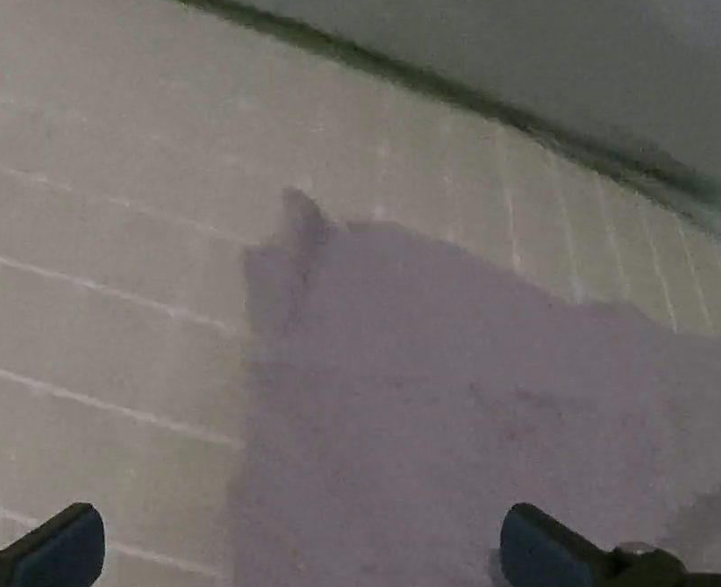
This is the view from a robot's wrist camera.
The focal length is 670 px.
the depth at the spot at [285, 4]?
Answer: The spot at [285, 4] is at a depth of 386 mm.
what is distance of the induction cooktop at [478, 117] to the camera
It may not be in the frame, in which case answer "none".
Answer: none
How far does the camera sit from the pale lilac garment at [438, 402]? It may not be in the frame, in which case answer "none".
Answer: Looking through the camera, the pale lilac garment at [438, 402] is about 259 mm away.
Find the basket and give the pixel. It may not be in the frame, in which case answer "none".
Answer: none
